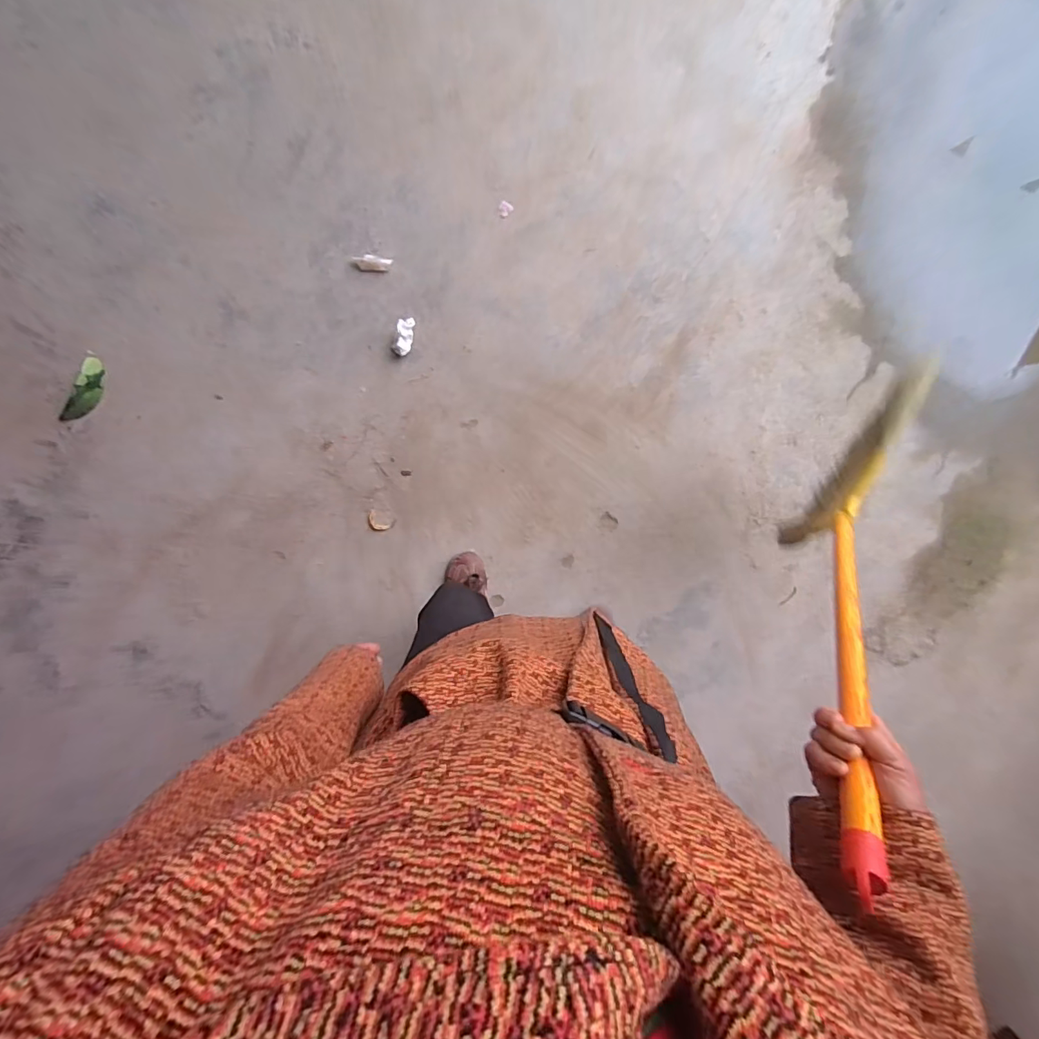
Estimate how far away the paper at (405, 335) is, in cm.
115.4
